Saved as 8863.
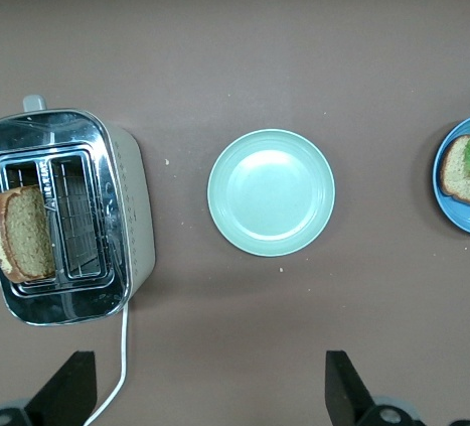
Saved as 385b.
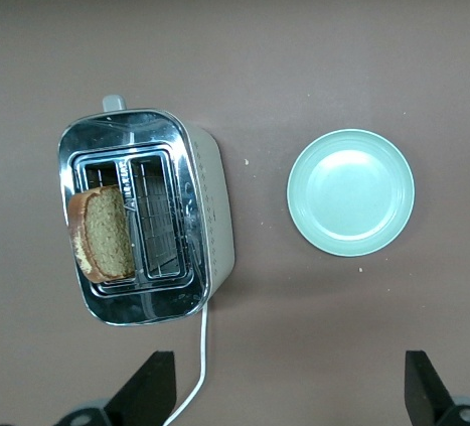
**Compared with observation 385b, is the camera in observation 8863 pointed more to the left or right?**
right

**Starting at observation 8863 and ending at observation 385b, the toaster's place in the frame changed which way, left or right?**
right

